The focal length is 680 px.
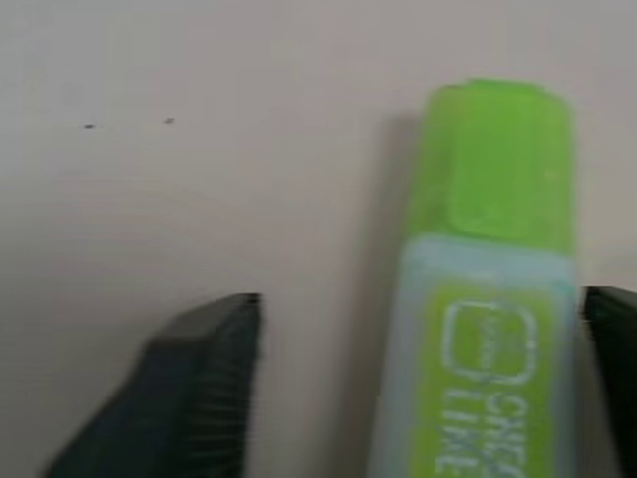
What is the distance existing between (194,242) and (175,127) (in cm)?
3.1

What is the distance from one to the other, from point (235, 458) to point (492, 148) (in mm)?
63

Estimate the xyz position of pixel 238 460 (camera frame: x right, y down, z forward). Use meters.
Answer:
(-0.010, 0.028, 0.086)

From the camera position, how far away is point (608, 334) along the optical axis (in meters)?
0.094

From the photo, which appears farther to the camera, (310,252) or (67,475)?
(310,252)

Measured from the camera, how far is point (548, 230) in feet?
0.333

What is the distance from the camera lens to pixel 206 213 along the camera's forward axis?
13.2 centimetres

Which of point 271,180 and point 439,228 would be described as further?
point 271,180

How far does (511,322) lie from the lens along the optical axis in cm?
9.2

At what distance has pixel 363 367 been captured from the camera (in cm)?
11.1

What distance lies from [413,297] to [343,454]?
2.7cm

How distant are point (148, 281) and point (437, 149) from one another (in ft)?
0.183

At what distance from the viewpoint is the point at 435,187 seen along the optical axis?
107 millimetres

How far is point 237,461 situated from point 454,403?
29mm

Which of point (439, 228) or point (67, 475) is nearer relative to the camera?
point (67, 475)

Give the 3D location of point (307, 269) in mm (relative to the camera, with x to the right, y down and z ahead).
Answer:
(-2, 6, 123)

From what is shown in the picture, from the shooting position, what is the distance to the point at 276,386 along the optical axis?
0.108 m

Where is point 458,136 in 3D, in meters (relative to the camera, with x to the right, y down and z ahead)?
(0.023, -0.017, 0.112)

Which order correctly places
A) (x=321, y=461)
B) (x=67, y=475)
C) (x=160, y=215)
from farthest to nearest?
(x=160, y=215), (x=321, y=461), (x=67, y=475)

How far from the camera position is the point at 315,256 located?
0.125 metres

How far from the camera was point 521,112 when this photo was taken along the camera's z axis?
11.4 cm

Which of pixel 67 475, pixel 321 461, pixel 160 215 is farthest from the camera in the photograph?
pixel 160 215
